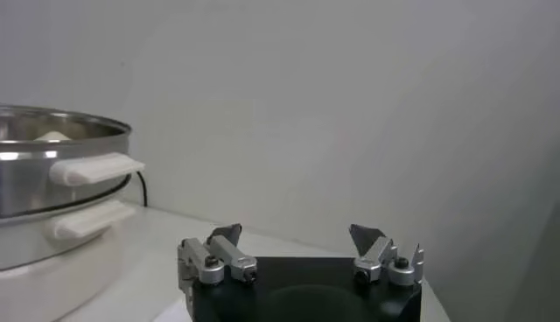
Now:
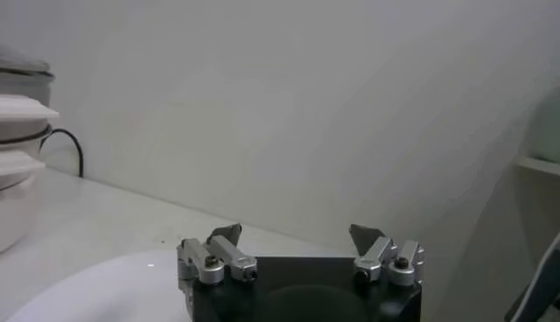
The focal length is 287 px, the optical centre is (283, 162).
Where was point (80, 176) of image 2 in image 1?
[145, 205]
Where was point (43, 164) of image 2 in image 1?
[133, 210]
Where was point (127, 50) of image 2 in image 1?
[179, 88]
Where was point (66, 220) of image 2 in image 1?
[144, 252]
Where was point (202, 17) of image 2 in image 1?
[246, 50]
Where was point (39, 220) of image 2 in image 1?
[122, 253]
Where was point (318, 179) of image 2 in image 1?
[370, 196]
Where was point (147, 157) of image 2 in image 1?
[203, 184]
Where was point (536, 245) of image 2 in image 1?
out of view
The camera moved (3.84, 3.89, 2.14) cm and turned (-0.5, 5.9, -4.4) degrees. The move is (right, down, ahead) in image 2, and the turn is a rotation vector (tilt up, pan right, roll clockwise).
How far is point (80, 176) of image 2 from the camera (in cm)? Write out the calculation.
In image 1: (145, 205)
Lens distortion: small
Without the rotation = (145, 205) rotated by (0.5, -5.9, 4.4) degrees = (104, 192)
Disparity in x = 104 - 80 = 24 px
Pixels from centre = 104 - 283 = -179 px
Depth = (focal length * move right - pixels from centre * move ahead) / disparity = (287 * 3.84 - (-179) * 2.14) / 24 = (1102.08 - (-383.06)) / 24 = 1485.14 / 24 = 61.9 cm
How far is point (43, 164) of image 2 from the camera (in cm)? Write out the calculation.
In image 1: (133, 210)
Lens distortion: small
Without the rotation = (133, 210) rotated by (0.5, -5.9, 4.4) degrees = (90, 197)
Disparity in x = 90 - 43 = 47 px
Pixels from centre = 90 - 283 = -193 px
Depth = (focal length * move right - pixels from centre * move ahead) / disparity = (287 * 3.84 - (-193) * 2.14) / 47 = (1102.08 - (-413.02)) / 47 = 1515.1 / 47 = 32.2 cm
